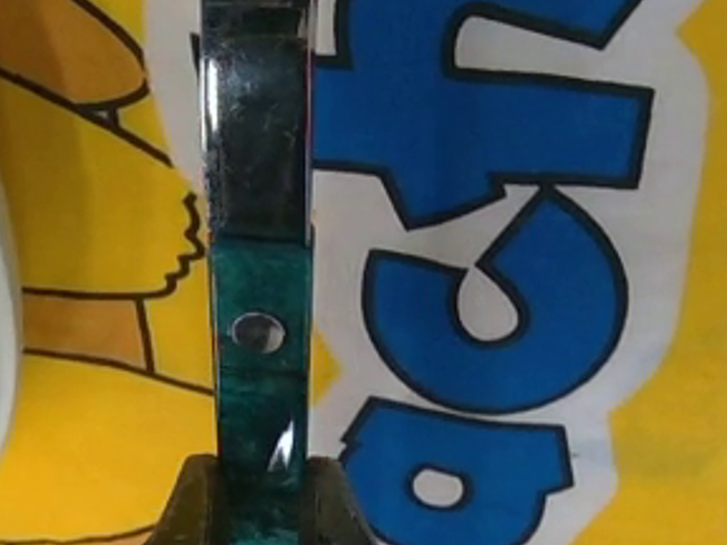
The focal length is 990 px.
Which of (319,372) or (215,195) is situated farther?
(319,372)

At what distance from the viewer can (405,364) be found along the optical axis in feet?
0.59

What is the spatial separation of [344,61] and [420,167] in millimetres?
20

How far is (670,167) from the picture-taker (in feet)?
0.49

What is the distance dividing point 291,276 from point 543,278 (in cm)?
6.3

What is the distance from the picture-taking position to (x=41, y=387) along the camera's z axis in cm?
20.1

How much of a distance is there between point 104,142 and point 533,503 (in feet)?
0.35

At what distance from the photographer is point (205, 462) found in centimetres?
13.3

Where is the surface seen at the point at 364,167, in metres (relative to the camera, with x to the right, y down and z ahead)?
(0.000, -0.016, 0.158)

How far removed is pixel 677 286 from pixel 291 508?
7.5 cm

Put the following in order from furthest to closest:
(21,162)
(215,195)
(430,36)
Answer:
(21,162) > (430,36) > (215,195)

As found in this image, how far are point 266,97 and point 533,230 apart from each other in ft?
0.22

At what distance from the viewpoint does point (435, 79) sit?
0.482 ft

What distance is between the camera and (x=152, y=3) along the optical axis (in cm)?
14.7

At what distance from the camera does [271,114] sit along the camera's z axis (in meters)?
0.10

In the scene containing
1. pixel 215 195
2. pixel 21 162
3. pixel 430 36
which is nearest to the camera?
pixel 215 195

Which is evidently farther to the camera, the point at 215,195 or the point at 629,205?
the point at 629,205

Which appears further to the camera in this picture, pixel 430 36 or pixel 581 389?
pixel 581 389

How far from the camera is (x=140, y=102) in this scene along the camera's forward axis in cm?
15.8

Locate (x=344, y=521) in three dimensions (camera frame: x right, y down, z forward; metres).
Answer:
(-0.002, 0.029, 0.112)

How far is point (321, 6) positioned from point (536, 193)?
0.141ft

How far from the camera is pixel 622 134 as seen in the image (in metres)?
0.15

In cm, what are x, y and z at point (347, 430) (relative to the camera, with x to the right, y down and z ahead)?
(-0.3, 3.1, 19.2)
